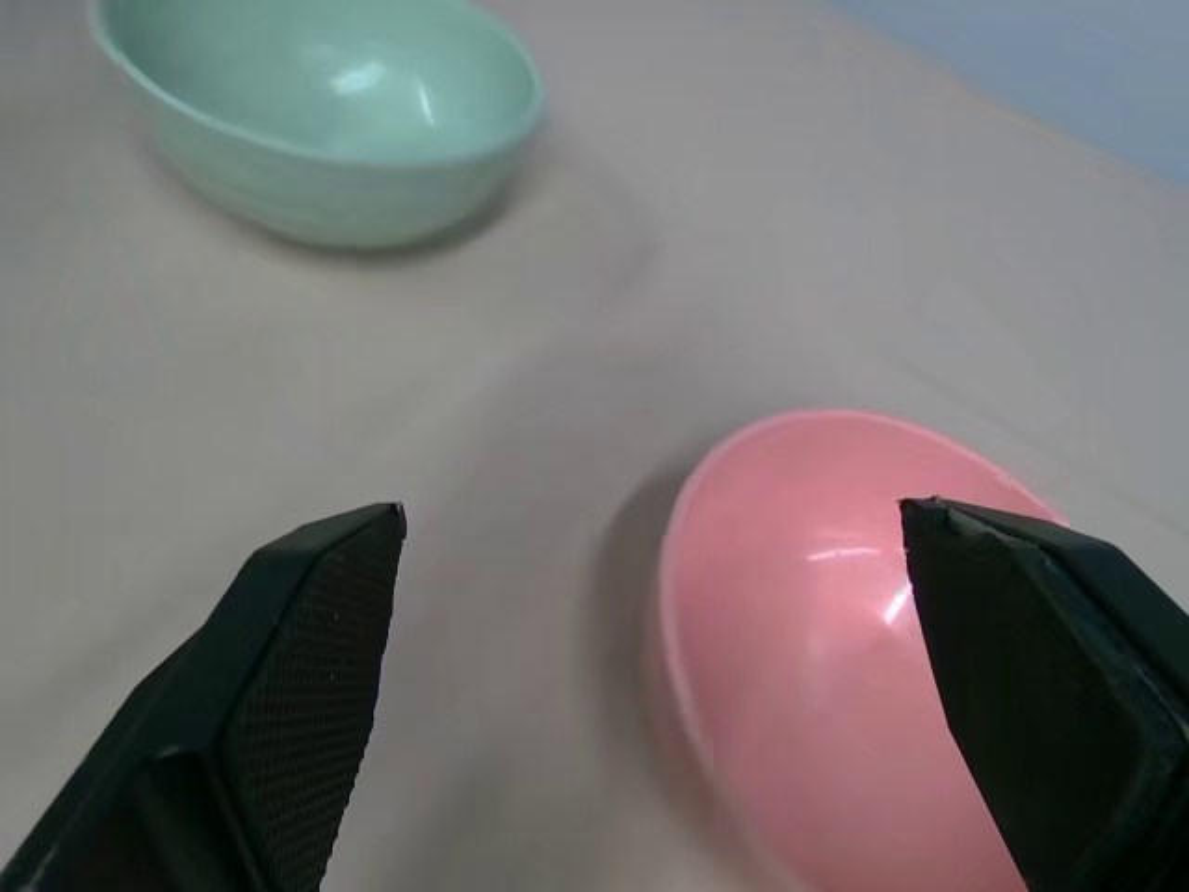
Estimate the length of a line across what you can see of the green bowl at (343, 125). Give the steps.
True size ≈ 12.6 cm
Opposite edges: (149, 125), (535, 125)
Size in pixels = 535 - 149 = 386 px
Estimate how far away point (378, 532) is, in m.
0.092
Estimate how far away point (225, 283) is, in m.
0.236
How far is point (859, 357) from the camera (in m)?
0.322
